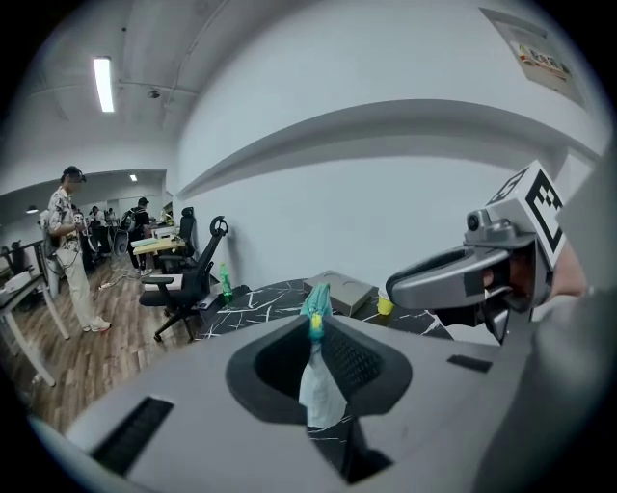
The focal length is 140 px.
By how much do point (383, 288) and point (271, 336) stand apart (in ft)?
1.620

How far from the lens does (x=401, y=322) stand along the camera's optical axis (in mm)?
415

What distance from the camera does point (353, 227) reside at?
2.187 feet

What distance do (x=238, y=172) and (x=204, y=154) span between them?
0.572 metres

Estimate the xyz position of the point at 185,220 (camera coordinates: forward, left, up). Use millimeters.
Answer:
(2006, 2118, 426)

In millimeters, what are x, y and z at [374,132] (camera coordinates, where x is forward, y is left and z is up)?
(520, -283, 502)

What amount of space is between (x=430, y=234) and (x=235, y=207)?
4.594 feet

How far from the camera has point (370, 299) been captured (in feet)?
1.806

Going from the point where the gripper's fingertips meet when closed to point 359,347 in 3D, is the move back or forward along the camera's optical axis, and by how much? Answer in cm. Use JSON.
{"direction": "back", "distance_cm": 4.6}

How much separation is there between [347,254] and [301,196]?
0.410 metres

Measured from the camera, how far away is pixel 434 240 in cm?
47.7

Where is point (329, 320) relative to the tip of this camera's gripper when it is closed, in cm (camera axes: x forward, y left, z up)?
(-1.3, -0.5, -0.1)

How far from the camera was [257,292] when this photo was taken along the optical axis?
58.3 cm

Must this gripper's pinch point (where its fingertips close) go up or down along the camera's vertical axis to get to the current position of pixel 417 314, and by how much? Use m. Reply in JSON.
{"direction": "down", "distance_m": 0.206}

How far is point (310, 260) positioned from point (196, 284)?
0.955 metres

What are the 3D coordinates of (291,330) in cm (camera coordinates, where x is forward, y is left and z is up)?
(8.1, 1.2, -5.2)

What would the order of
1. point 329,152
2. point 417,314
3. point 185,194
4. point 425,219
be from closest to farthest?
point 417,314 < point 425,219 < point 329,152 < point 185,194

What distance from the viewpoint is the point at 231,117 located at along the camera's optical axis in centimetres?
83.2

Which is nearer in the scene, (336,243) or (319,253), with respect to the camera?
(336,243)

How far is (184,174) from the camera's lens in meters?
1.730

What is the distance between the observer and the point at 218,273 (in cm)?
177.3

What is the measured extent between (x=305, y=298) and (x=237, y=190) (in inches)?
43.72

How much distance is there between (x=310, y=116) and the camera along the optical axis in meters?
0.504

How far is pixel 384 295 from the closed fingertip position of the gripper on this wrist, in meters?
0.427

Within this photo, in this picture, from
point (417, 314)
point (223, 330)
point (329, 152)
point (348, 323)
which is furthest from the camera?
point (329, 152)

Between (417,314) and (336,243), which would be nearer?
(417,314)

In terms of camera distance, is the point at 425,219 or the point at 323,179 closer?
the point at 425,219
